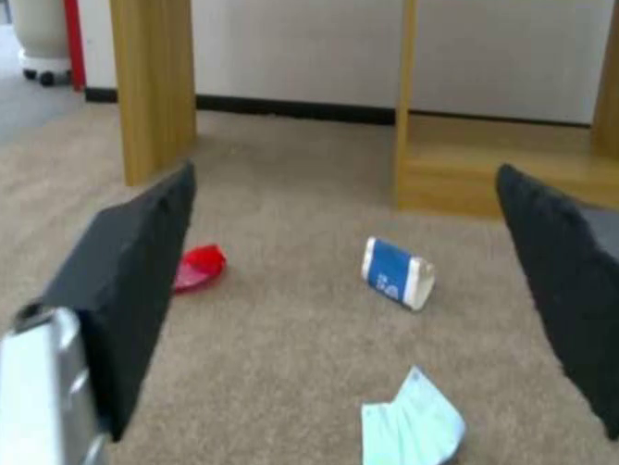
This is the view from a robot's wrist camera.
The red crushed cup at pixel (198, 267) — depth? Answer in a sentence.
The estimated depth of the red crushed cup at pixel (198, 267) from the camera is 79.1 centimeters.
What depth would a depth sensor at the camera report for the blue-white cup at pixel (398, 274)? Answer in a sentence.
Measured from the camera, the blue-white cup at pixel (398, 274) is 76.0 centimeters away.
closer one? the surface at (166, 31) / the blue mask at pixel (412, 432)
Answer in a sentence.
In this photo, of the surface at (166, 31) and the blue mask at pixel (412, 432), the one closer to the camera is the blue mask at pixel (412, 432).
